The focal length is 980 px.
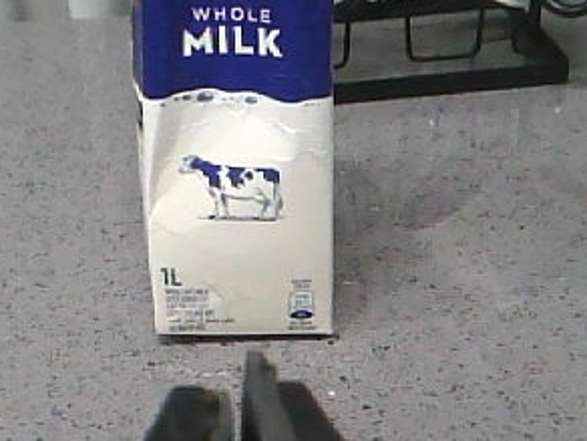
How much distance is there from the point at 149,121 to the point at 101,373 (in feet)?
0.364

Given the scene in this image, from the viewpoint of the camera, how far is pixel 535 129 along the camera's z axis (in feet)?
1.824

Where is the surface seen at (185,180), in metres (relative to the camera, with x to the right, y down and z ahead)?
(-0.041, -0.015, 0.369)

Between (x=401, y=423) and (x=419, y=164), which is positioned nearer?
(x=401, y=423)

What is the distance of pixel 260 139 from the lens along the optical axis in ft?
1.175

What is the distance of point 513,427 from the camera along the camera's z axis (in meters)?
0.367

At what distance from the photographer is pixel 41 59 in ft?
2.198

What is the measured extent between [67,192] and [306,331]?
17.9cm

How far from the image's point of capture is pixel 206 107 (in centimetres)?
35.5

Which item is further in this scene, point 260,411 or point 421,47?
point 421,47

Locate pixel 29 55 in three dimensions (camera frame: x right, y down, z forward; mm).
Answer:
(-184, -115, 678)

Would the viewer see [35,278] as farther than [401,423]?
Yes

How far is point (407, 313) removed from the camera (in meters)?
0.424

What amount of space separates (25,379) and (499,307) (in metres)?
0.201

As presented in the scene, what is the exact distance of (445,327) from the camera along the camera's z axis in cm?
41.6

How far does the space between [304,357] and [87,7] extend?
1.399ft

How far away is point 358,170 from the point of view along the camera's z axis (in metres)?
0.528

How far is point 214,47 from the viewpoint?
1.128 ft

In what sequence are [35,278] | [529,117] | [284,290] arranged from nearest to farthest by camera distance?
[284,290]
[35,278]
[529,117]

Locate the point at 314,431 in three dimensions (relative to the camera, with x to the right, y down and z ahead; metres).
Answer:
(0.002, 0.022, 0.102)

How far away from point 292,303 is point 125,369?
7.4 centimetres

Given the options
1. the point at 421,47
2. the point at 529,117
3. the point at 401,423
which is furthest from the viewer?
the point at 421,47

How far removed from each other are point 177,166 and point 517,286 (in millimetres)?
166
